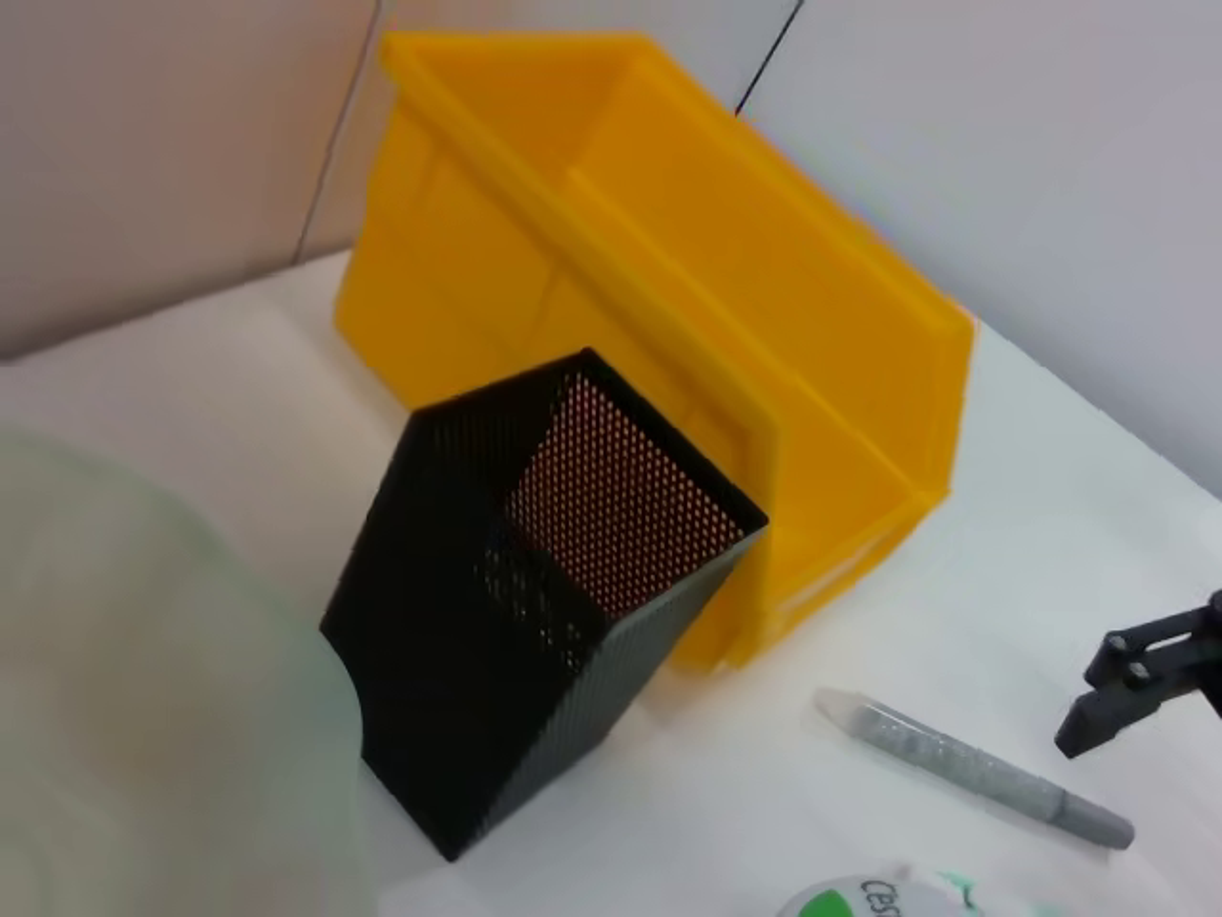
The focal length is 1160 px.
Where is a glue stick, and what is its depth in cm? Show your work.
Location: (974, 765)
Edges: (816, 698), (1128, 841)
Apparent size = √((1128 − 816)² + (841 − 698)²) = 343 px
Real size ≈ 12.7 cm
Distance from the camera = focal length × real size / apparent size = 1160 × 12.7 / 343 = 43.0 cm
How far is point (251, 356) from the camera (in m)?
0.430
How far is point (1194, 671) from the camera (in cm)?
37.5
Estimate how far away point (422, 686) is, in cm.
30.6
